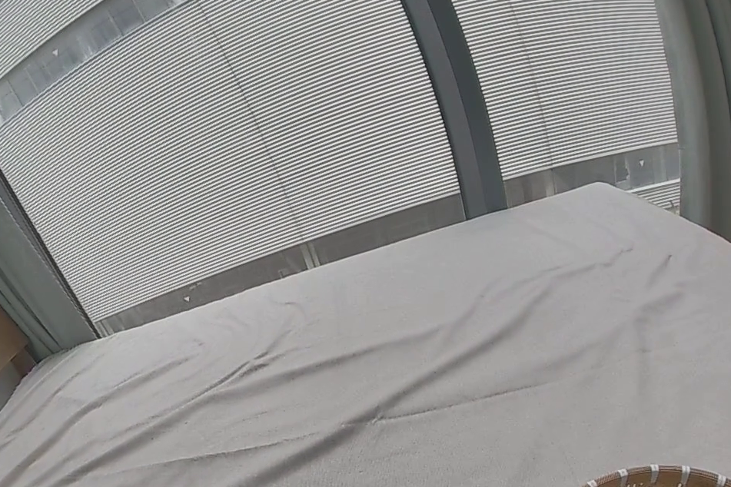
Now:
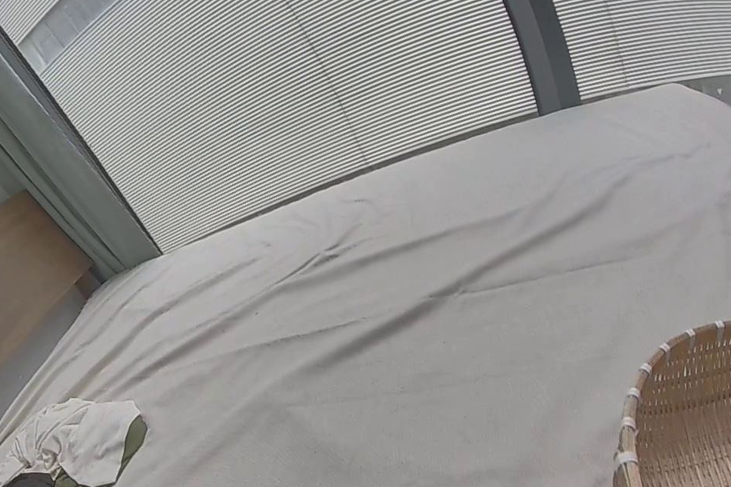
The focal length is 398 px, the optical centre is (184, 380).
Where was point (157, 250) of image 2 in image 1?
[94, 332]
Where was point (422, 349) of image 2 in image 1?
[340, 479]
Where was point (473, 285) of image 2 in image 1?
[391, 410]
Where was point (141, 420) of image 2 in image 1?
out of view
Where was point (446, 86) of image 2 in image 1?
[379, 188]
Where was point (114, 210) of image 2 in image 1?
[52, 291]
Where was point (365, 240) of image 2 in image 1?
[293, 349]
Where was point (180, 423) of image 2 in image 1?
out of view
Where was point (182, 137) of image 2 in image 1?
[124, 224]
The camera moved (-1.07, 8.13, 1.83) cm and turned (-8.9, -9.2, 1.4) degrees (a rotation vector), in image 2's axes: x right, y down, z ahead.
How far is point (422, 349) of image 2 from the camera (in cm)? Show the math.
Same point in image 1: (340, 479)
Lens distortion: too large to triangulate
Depth ~ 42.2 cm
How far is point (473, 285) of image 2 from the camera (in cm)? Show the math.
Same point in image 1: (391, 410)
Lens distortion: too large to triangulate
Depth ~ 43.8 cm
